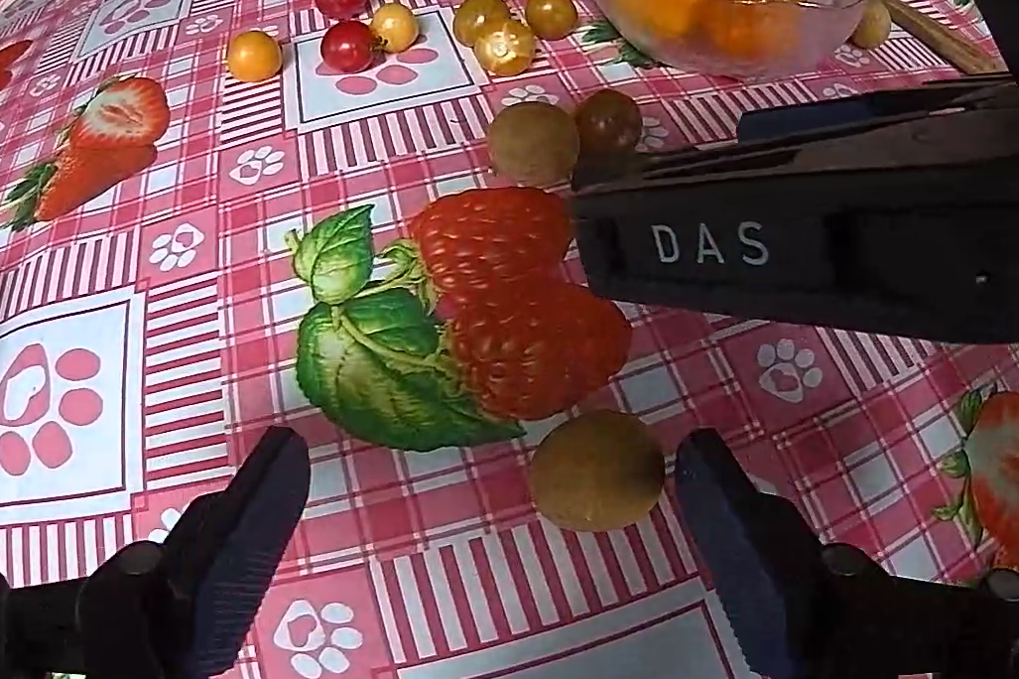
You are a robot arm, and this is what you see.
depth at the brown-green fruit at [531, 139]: 170 mm
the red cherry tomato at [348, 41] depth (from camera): 213 mm
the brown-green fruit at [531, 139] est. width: 26 mm
